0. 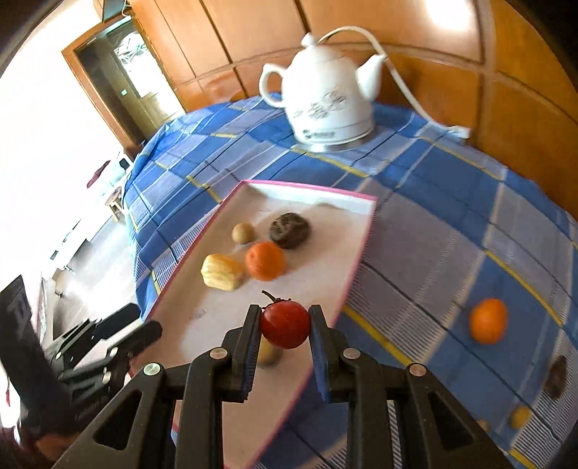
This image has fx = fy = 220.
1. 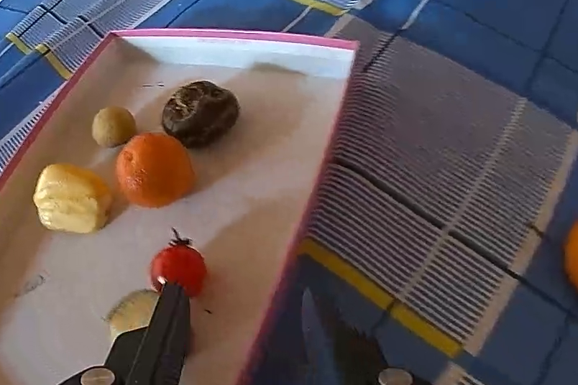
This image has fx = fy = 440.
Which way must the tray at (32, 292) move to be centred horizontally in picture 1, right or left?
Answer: Right.
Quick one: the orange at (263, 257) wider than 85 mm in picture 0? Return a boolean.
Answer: False
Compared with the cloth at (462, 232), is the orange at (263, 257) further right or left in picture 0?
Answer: Left.
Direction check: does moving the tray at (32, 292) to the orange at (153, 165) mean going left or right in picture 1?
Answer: Right.
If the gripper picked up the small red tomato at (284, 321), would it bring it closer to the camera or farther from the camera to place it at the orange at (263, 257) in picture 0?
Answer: Farther.
